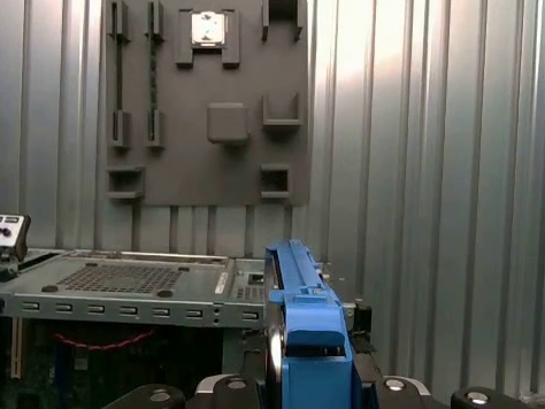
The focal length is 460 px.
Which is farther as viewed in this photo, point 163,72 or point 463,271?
point 463,271

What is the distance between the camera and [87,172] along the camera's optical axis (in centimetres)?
47.3

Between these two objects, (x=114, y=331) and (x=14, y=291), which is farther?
(x=114, y=331)

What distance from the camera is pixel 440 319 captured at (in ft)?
1.620

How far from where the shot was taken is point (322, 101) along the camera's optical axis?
475 millimetres

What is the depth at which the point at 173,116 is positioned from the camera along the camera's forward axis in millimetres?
463

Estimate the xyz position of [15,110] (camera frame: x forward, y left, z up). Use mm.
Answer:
(466, 268, 98)

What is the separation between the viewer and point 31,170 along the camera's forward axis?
18.53 inches

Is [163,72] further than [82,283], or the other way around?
[163,72]

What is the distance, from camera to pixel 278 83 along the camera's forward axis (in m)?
0.465

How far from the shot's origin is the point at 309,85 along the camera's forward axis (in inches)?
18.71

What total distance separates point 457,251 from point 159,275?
1.024 ft

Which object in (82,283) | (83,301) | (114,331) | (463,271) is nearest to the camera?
(83,301)

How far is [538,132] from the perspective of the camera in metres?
0.484

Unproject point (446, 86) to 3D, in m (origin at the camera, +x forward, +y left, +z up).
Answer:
(0.479, -0.185, 0.126)

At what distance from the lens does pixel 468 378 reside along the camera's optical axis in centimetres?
49.9

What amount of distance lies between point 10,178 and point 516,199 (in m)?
0.537

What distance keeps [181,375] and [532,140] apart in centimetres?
44.5

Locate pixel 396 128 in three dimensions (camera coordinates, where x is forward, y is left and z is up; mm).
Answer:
(480, -131, 81)

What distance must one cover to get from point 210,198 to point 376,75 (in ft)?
0.712

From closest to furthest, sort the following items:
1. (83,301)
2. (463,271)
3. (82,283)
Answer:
(83,301), (82,283), (463,271)

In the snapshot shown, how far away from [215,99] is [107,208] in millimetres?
161

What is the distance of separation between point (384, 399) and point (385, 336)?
40.7 cm
